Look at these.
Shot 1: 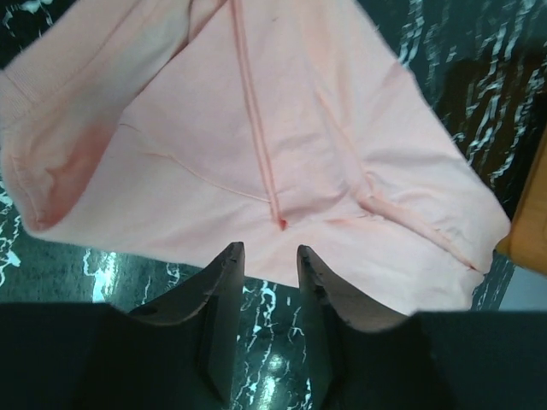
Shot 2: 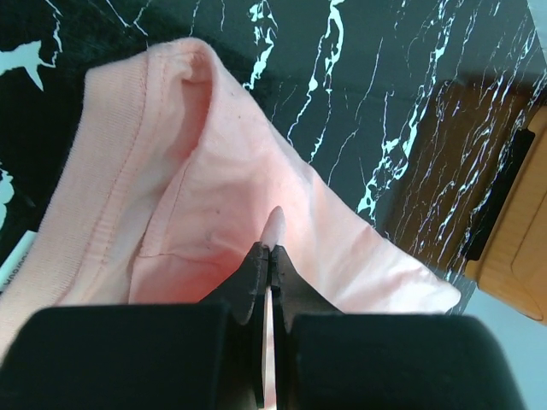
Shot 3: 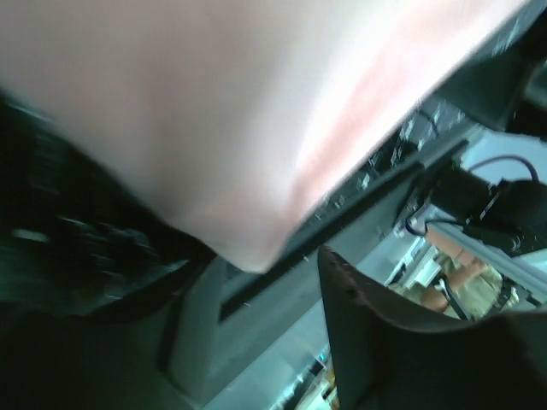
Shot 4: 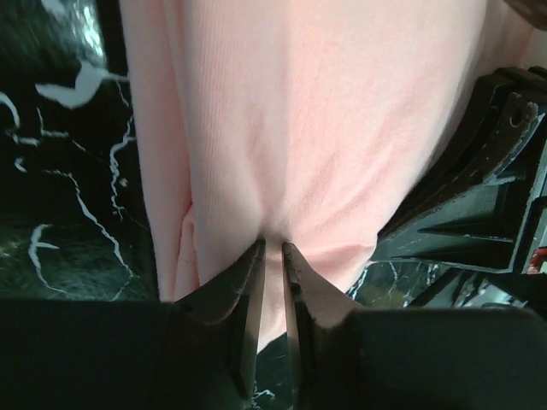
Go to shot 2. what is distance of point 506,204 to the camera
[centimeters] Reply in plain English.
It's about 55.5 cm away.
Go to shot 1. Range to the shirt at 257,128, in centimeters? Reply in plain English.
Close to 23.3 cm.
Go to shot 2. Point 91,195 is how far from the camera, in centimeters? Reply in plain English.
It's 12.6 cm away.
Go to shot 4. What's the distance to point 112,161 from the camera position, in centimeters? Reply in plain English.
Point 112,161 sits about 10.2 cm away.
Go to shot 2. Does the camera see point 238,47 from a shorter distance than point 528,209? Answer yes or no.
Yes
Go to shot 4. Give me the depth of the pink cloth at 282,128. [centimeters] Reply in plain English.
It's 13.7 cm away.
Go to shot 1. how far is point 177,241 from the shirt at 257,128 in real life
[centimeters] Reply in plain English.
Somewhere around 9.4 cm.
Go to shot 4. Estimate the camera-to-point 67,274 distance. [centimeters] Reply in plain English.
Point 67,274 sits about 11.0 cm away.
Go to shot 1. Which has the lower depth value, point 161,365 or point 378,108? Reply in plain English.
Point 161,365 is nearer.
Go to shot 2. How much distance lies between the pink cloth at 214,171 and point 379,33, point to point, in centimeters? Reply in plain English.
About 14.8 cm apart.
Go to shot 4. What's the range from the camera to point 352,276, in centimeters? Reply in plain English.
Around 21.4 cm.
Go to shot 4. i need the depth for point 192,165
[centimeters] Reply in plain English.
It's roughly 11.3 cm from the lens.
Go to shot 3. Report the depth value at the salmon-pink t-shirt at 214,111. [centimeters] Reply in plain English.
Roughly 9.8 cm.
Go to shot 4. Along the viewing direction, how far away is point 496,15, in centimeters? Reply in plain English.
Roughly 17.0 cm from the viewpoint.
